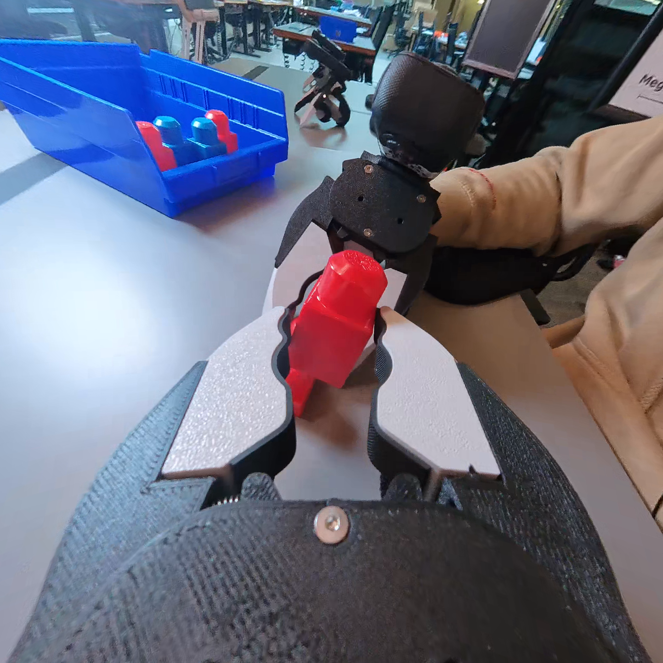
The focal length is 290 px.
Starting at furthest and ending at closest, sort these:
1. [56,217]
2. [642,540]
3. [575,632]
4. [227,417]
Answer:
1. [56,217]
2. [642,540]
3. [227,417]
4. [575,632]

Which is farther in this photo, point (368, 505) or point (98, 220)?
point (98, 220)

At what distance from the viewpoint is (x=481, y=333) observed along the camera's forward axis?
273 mm

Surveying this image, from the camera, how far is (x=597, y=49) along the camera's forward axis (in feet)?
2.03

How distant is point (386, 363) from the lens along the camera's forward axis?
97mm

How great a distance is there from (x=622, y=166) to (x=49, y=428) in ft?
1.72

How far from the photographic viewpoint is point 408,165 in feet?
0.59

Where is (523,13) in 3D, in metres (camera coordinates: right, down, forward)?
(0.746, -1.235, 1.098)

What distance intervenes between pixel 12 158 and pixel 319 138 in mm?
572

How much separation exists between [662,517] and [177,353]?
34.7cm

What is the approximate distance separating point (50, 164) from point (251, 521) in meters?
0.53

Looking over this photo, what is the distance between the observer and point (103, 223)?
301 millimetres

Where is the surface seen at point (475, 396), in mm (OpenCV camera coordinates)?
(41, 19, 81)

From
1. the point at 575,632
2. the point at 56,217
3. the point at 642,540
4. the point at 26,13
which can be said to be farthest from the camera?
the point at 26,13

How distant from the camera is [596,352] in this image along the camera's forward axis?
0.856ft

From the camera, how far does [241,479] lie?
0.07 meters

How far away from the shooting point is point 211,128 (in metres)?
0.32

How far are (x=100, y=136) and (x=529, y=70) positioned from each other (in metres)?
2.83

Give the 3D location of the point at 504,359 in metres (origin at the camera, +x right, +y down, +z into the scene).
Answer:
(0.155, 0.025, 0.256)

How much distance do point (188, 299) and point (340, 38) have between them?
3030 millimetres

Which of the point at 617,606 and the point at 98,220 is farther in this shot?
the point at 98,220

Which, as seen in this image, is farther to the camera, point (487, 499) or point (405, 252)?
point (405, 252)

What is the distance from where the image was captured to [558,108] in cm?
70.9
